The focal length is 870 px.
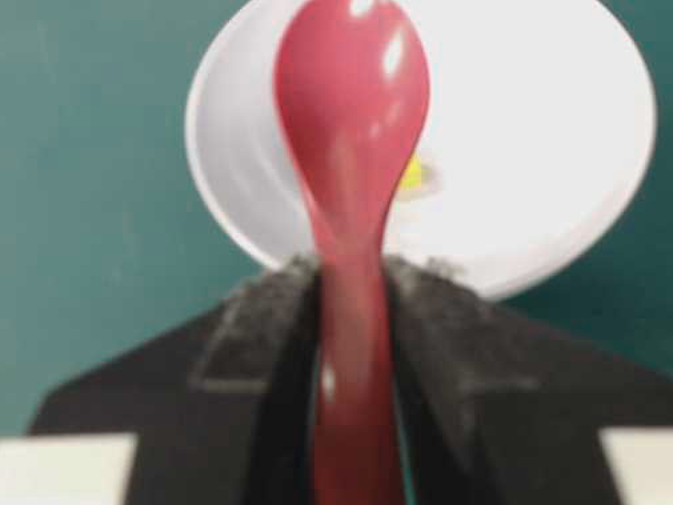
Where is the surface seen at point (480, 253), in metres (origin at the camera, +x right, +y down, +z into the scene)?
(0.054, 0.000, 0.323)

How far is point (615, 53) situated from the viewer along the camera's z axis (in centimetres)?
31.2

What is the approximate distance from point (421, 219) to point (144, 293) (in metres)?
0.114

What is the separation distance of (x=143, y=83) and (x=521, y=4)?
6.99 inches

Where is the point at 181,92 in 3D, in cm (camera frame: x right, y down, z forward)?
(-7.2, -7.4, 40.1)

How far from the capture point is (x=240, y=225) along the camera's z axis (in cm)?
28.6

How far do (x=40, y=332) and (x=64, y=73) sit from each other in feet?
0.457

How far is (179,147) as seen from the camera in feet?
1.257

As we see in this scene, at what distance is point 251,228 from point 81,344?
0.305 feet

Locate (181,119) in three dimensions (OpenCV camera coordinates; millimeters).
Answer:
(-70, -61, 392)

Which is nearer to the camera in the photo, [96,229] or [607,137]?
[607,137]

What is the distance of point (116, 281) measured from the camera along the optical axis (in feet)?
1.143

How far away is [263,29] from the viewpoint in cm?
33.7

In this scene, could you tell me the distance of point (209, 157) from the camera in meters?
0.306

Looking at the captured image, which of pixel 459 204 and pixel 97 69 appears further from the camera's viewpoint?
pixel 97 69

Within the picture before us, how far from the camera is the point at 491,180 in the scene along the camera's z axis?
34.8cm

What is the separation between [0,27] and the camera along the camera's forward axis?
0.434 m

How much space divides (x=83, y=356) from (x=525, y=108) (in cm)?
20.0

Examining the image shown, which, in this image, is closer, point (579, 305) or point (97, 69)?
point (579, 305)

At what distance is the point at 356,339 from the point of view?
15.6cm
